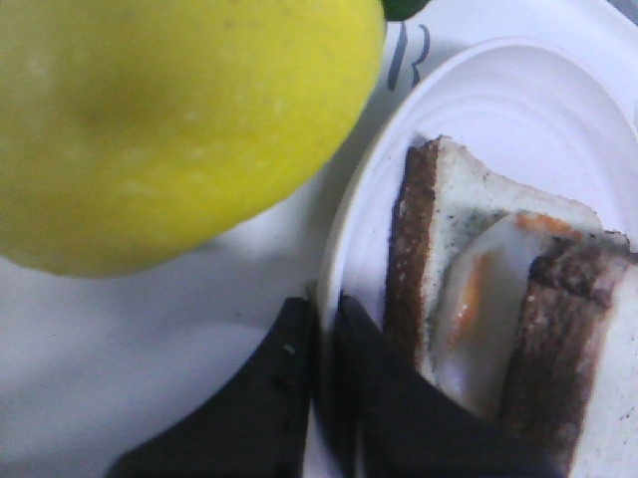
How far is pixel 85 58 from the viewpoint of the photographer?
6.2 centimetres

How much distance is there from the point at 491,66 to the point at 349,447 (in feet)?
0.427

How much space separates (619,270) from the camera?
11.7 cm

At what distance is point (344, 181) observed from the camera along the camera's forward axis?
155 millimetres

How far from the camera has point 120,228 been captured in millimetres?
73

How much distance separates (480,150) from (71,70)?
0.499ft

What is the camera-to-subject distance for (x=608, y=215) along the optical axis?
0.216 m

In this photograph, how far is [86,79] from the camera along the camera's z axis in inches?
2.46

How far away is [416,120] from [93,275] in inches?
4.21

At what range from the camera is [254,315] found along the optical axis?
131 millimetres

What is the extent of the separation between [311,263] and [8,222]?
0.087 meters

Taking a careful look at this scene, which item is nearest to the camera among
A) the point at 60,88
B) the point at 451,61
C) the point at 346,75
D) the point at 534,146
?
the point at 60,88

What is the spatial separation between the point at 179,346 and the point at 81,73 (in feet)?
0.243

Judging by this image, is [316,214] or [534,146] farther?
[534,146]

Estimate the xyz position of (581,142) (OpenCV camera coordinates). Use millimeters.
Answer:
(108, -31, 204)

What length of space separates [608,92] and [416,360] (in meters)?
0.133

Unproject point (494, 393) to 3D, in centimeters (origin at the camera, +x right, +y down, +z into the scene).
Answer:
(4.4, 4.4, 12.3)

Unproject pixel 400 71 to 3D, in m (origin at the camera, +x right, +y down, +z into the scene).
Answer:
(0.029, -0.053, 0.177)

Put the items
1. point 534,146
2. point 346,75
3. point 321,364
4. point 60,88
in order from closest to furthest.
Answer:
point 60,88
point 346,75
point 321,364
point 534,146

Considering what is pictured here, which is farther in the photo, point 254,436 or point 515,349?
point 515,349

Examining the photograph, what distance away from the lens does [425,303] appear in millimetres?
136

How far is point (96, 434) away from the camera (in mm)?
104

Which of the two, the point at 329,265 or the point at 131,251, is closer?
the point at 131,251
